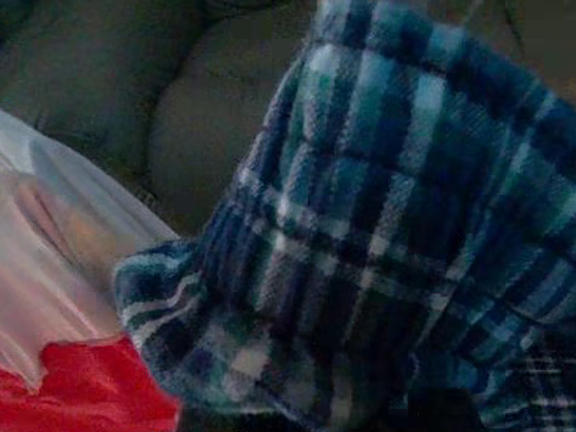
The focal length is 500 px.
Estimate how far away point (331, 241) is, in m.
0.06
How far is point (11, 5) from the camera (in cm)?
111.8
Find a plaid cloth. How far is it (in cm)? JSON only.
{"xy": [395, 229], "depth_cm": 6.2}
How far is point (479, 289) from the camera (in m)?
0.07
